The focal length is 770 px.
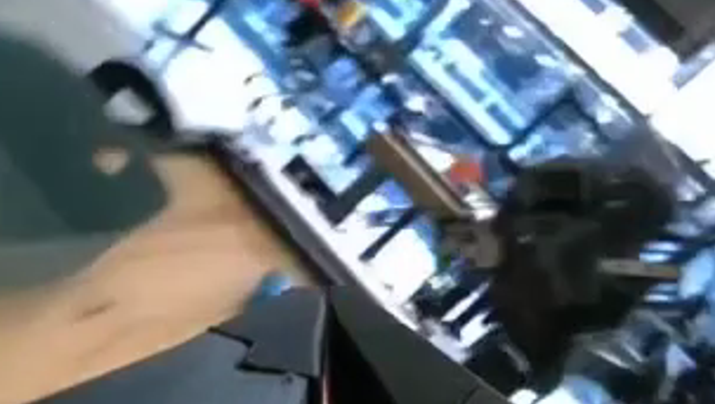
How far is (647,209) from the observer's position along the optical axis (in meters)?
0.656

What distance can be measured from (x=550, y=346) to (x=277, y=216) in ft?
0.960

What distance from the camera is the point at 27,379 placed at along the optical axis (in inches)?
13.90

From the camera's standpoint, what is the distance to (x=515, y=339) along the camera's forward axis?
748 mm

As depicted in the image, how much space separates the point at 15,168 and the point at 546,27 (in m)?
3.955

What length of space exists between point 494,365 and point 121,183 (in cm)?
44.5

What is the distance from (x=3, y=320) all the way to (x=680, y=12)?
13.583 ft

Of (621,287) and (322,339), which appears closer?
(322,339)

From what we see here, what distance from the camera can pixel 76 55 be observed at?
320.7cm

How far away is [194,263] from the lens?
59.7 cm

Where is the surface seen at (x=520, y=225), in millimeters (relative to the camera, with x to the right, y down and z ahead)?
(125, 18, 623)

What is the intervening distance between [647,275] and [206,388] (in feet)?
1.937

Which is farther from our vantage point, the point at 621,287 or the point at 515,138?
the point at 515,138

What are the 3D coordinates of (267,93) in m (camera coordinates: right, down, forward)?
(-0.541, -0.645, 4.510)

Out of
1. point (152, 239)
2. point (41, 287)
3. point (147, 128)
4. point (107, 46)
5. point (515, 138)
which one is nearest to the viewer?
point (41, 287)

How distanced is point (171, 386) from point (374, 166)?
7.003 feet

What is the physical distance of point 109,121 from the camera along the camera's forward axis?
18.32 inches

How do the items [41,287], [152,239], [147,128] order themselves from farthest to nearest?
[147,128] > [152,239] > [41,287]

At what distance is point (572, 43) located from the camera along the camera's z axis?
410.5 cm

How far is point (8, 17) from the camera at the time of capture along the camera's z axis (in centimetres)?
292.5

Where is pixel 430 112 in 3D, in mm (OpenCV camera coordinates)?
(383, -490, 4263)

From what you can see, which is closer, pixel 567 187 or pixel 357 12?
pixel 567 187

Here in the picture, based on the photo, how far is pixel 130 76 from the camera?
2.285 ft
